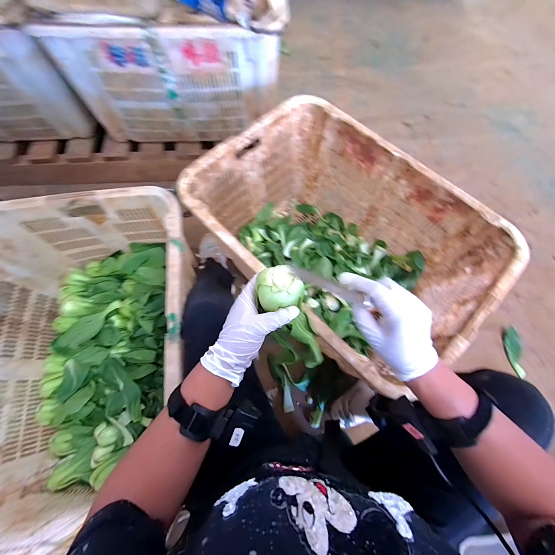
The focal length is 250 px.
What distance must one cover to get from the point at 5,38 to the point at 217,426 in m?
1.033

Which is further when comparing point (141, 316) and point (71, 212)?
point (141, 316)

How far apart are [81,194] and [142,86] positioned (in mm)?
402

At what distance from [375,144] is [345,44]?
125.1cm

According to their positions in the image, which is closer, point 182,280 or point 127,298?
point 182,280

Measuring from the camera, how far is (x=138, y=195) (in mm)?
596

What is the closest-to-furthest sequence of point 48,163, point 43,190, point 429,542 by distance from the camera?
point 429,542, point 48,163, point 43,190

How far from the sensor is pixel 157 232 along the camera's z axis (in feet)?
2.306

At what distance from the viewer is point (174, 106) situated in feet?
2.531

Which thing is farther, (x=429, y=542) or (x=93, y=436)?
(x=93, y=436)

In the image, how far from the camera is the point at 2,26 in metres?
0.598

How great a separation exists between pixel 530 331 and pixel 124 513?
1.126m

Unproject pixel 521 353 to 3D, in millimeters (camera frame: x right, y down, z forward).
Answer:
(768, 241, 788)

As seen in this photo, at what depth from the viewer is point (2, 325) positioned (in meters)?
0.598

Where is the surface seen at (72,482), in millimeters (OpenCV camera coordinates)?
(-512, 510, 624)

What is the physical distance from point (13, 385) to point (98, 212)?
1.518ft

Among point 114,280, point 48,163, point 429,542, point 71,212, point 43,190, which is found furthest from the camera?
point 43,190

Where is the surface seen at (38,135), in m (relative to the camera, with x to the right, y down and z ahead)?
(-0.864, -0.514, 0.904)

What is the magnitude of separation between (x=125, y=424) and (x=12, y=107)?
105.0cm

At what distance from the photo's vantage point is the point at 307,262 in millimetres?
796

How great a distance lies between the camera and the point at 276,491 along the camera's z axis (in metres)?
0.228

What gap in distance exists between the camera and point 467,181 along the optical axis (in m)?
1.149

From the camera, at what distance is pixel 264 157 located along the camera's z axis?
730 millimetres
